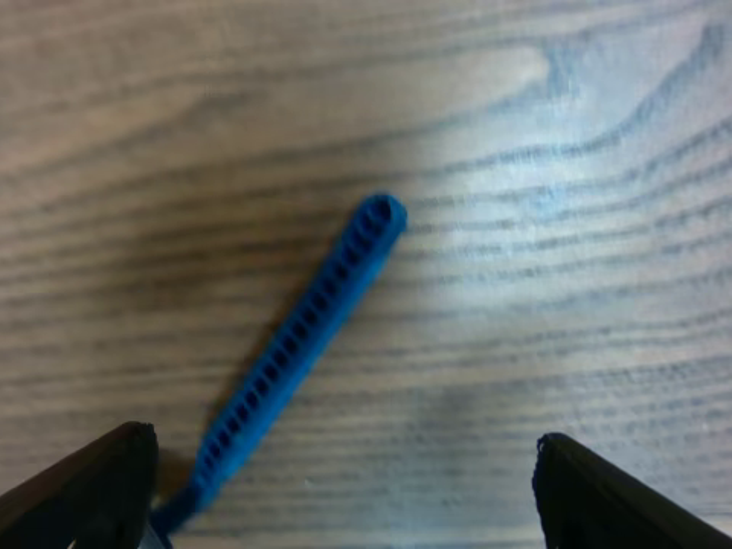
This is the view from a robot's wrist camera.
Prompt: What distance separates the point at (81, 266) from the point at (709, 260), in metres? Answer in JSON.
Response: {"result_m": 0.165}

Prompt: Camera distance of the point at (475, 324), in metres? Answer in JSON.
Response: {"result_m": 0.130}

Prompt: How much distance separates the camera from the point at (702, 35), in metres? Answer in JSON.
Response: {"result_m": 0.118}

Prompt: Depth reading at the point at (293, 43), in metres? Answer in JSON.
Response: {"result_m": 0.125}

Prompt: How far back from the lens is the point at (592, 264), in metres? Answer in JSON.
Response: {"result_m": 0.126}

